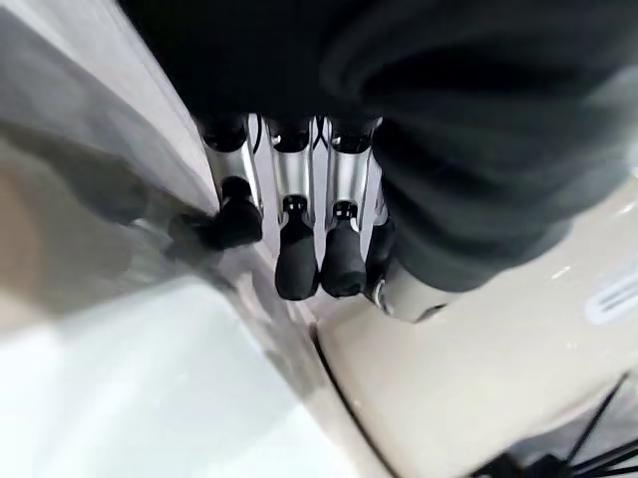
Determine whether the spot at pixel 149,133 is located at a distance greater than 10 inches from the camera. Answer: nope
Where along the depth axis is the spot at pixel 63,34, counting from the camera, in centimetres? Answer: 10.8 centimetres
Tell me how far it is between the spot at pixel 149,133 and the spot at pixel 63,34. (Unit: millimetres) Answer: 40 millimetres
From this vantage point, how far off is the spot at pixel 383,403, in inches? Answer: 6.1 inches
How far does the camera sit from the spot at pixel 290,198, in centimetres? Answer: 13.7 centimetres
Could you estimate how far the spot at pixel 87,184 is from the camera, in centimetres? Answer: 7.7 centimetres
